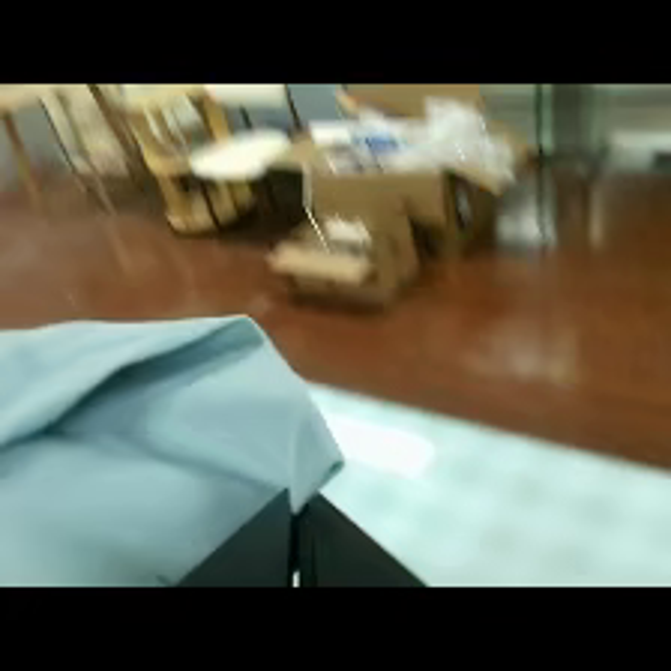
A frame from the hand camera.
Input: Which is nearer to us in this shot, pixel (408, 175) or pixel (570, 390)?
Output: pixel (570, 390)
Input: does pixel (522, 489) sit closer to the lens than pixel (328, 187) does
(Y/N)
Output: Y
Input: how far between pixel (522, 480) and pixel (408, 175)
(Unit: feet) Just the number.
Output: 5.8
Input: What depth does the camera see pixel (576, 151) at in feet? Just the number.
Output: 9.4
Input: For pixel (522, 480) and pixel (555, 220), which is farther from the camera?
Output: pixel (555, 220)
